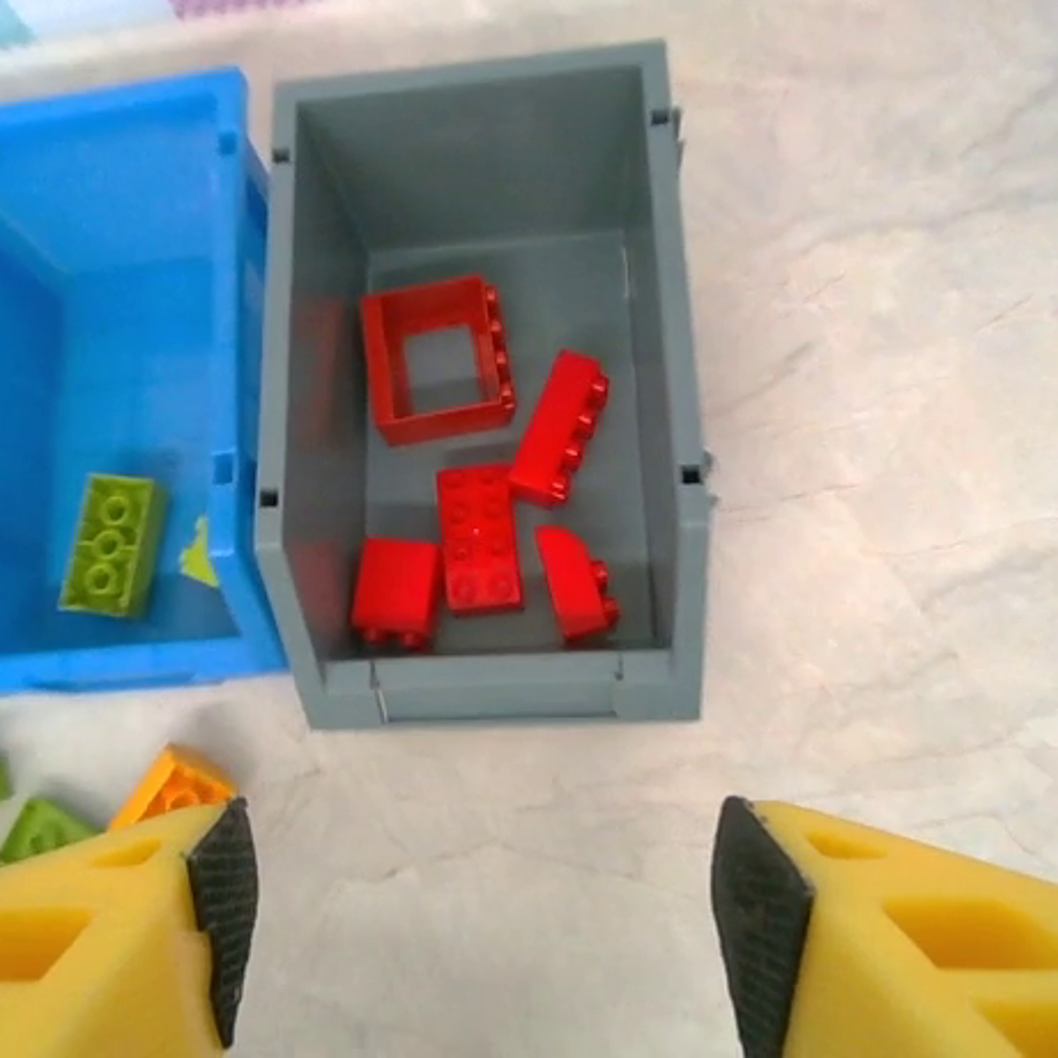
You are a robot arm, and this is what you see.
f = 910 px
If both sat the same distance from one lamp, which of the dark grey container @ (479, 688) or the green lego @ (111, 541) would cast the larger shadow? the dark grey container
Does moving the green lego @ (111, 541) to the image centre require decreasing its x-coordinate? no
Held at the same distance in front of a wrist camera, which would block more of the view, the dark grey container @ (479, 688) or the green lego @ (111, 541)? the dark grey container
